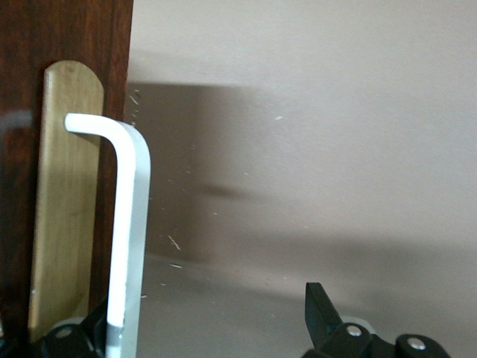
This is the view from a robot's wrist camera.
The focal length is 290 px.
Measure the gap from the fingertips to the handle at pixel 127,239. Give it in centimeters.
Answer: About 8.0 cm
